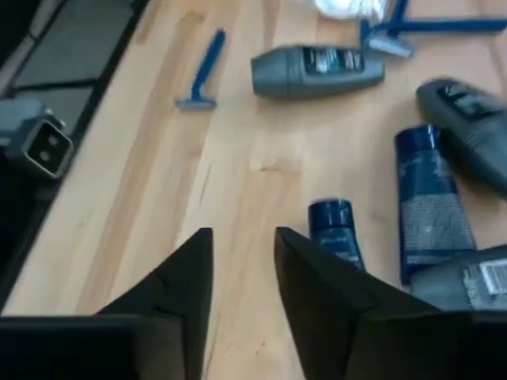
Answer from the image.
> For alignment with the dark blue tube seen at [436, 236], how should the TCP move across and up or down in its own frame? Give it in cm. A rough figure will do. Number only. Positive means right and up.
(12, -5)
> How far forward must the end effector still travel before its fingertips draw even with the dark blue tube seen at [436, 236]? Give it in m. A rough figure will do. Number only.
0.09
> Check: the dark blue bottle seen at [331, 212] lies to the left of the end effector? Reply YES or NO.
NO
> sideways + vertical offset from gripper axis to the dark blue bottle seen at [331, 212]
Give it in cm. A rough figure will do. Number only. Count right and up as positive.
(6, -4)
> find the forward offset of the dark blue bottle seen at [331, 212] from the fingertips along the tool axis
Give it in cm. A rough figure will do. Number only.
11
